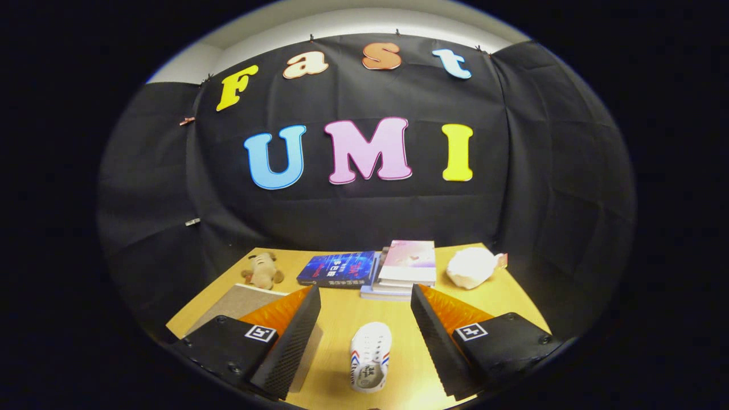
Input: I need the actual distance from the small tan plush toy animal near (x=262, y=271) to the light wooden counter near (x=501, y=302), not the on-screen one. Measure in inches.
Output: It comes to 32.4 inches.
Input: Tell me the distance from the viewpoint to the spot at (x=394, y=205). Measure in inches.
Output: Roughly 33.1 inches from the viewpoint.
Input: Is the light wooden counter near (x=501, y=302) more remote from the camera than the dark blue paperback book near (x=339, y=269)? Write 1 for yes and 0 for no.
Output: 0
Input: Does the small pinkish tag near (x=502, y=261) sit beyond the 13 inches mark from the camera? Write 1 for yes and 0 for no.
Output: 1
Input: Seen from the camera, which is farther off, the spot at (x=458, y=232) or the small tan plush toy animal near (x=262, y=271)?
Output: The farther one is the spot at (x=458, y=232).
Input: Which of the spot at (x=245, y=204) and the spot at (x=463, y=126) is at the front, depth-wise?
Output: The spot at (x=463, y=126) is nearer the lens.
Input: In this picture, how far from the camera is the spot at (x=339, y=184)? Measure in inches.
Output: 32.0 inches from the camera.
